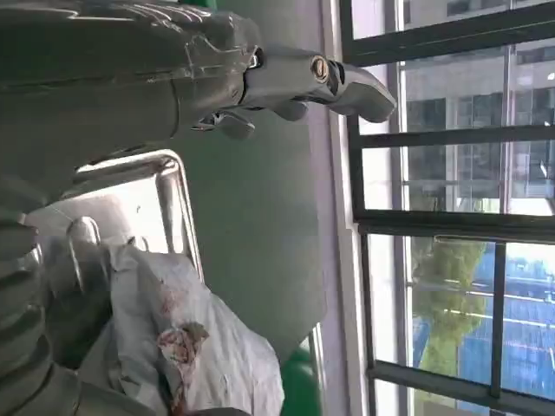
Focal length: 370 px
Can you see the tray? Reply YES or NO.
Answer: YES
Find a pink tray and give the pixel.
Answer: No pink tray visible
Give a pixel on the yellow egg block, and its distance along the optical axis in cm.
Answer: Yellow egg block not visible
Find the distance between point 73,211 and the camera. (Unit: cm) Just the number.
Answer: 27.1
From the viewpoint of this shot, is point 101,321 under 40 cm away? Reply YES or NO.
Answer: YES
